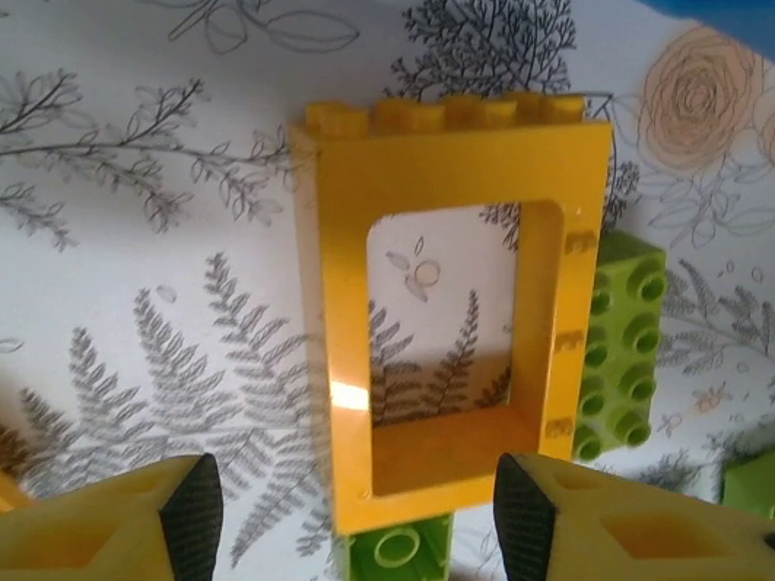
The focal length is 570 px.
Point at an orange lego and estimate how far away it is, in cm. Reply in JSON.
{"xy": [393, 158], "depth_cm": 10.8}
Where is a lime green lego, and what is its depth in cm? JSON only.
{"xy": [623, 337], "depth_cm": 15.6}
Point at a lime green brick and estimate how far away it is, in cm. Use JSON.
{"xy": [396, 559], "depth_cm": 16.1}
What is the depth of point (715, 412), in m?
0.208
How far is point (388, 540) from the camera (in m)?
0.163
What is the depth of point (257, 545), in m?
0.175
